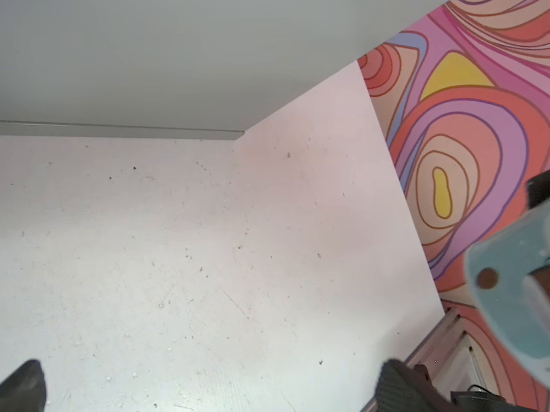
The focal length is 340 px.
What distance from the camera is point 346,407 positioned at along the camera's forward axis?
45.5cm

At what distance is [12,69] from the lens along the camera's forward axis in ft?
0.564

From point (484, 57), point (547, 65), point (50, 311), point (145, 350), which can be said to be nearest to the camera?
point (50, 311)

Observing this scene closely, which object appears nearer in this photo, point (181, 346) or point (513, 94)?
point (181, 346)

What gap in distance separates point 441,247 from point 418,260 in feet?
0.304

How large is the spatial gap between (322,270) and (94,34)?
1.289 ft

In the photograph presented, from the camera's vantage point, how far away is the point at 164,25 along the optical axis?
0.182m

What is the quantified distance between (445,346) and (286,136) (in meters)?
0.463

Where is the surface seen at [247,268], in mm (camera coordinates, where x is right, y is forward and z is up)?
(-33, 389, -65)

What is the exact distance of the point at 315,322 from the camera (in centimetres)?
45.1

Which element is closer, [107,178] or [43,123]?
[43,123]

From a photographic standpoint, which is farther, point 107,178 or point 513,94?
point 513,94

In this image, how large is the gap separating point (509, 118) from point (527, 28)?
0.136m

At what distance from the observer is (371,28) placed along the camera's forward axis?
0.263 metres

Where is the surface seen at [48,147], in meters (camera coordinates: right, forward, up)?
(-0.191, 0.257, 0.046)

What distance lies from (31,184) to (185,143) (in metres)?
0.163

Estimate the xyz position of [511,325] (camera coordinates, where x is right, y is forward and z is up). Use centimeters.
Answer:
(9.8, 16.9, -4.7)

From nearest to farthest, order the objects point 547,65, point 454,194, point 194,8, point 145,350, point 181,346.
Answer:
point 194,8 < point 145,350 < point 181,346 < point 547,65 < point 454,194

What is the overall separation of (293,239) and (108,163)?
0.827 feet

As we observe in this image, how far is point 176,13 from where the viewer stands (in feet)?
0.581

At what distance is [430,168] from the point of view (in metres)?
0.752

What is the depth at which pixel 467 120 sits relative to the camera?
0.698 metres

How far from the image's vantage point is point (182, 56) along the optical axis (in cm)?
21.7
